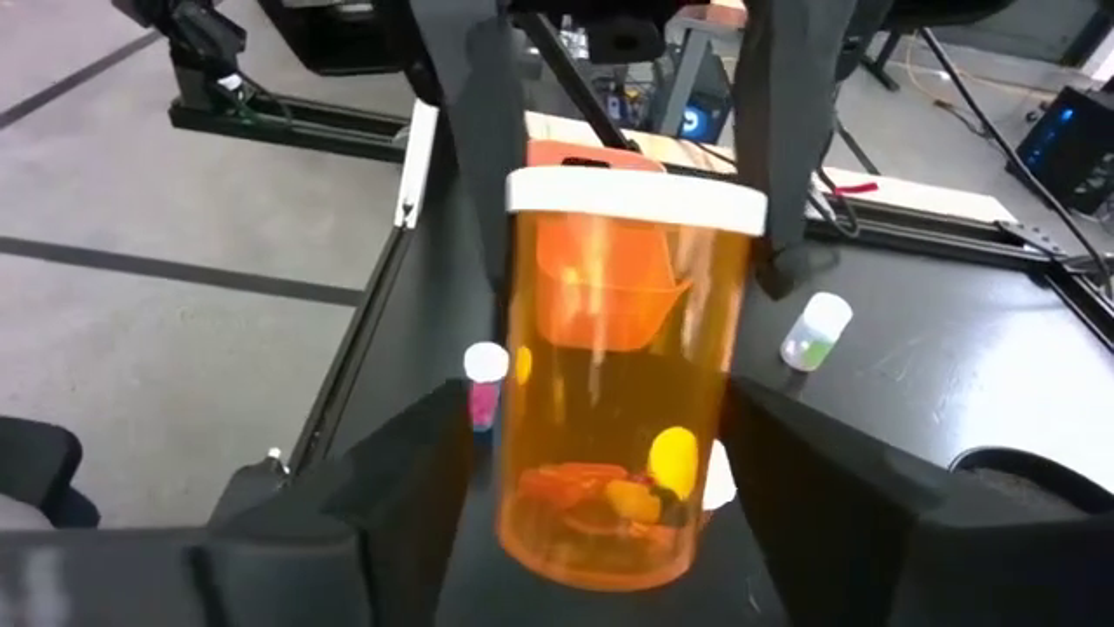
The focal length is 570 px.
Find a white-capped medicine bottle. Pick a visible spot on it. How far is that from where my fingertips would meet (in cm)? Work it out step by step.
Where the fingertips would meet: pixel (606, 409), depth ≈ 10.9 cm
White-capped medicine bottle: pixel (825, 316), depth ≈ 43.8 cm
Ahead = object depth - fingertip depth = 43.8 - 10.9 = 32.9 cm
Right of the fingertips ≈ 20.4 cm
Down from the fingertips ≈ -1.7 cm
Distance = sqrt(ahead^2 + right^2 + down^2) = sqrt(32.9^2 + 20.4^2 + (-1.7)^2) = 38.7 cm
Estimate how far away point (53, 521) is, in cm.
57.8
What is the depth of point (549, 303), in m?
0.099
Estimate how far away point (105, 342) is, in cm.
138.6
